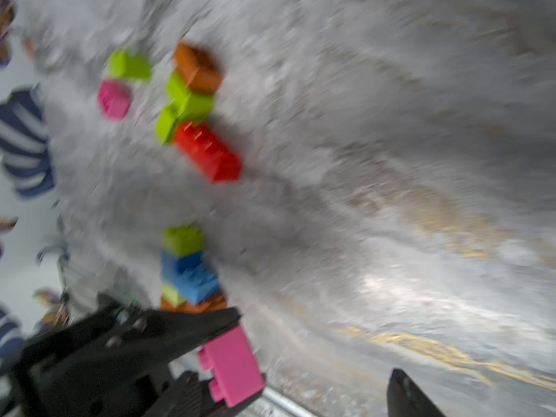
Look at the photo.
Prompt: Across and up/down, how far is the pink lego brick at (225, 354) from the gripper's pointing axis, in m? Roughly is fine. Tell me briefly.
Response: It's 0.04 meters to the left and 0.03 meters down.

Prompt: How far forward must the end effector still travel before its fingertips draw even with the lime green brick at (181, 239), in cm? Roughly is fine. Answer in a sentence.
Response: In the gripper's forward direction, the gap from the tips to the lime green brick at (181, 239) measures 19 centimeters.

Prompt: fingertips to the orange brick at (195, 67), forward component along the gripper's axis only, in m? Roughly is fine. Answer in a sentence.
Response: Projected onto the approach axis, the distance from the fingertips to the orange brick at (195, 67) comes to 0.20 meters.

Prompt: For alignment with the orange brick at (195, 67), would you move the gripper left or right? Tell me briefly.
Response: The orange brick at (195, 67) lies to the gripper's left.

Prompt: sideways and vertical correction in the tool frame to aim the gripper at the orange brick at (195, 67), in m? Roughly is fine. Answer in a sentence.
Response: The gripper should go 0.09 meters to the left and 0.10 meters up.

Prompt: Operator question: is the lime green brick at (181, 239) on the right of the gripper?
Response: nope

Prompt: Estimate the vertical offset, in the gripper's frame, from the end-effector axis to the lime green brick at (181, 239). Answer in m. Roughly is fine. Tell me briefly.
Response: Go 0.05 meters down.

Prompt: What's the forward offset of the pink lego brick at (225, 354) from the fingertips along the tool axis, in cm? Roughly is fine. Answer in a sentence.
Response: Counting only the direction the gripper points, the pink lego brick at (225, 354) is ahead of the jaw tips by 4 centimeters.

